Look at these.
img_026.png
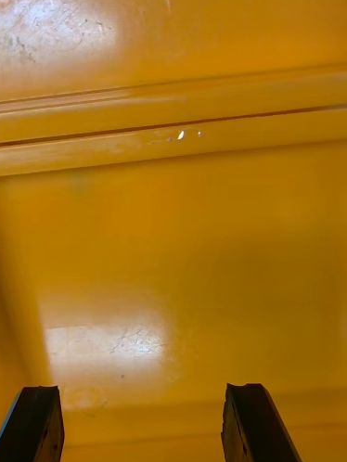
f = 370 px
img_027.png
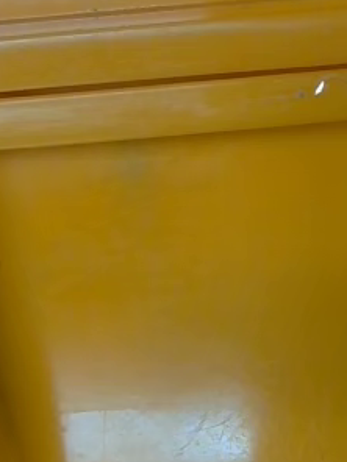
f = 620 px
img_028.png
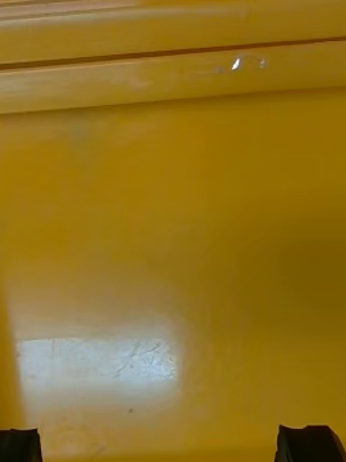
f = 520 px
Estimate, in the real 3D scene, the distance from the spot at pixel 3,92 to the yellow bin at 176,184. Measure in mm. 105 mm
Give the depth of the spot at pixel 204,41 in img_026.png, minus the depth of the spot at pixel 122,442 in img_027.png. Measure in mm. -75 mm
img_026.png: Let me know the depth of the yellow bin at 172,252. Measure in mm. 274 mm
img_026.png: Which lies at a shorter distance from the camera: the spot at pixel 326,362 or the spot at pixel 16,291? The spot at pixel 16,291
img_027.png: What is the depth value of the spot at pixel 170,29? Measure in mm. 177 mm
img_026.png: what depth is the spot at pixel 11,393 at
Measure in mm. 284 mm
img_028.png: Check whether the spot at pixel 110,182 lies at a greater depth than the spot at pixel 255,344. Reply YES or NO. NO
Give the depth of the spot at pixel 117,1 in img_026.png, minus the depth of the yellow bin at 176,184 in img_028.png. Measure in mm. -46 mm
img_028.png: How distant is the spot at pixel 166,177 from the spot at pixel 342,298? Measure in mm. 119 mm
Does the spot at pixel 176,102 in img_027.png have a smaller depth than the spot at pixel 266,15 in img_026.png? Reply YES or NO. YES
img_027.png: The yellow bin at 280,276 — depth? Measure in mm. 264 mm
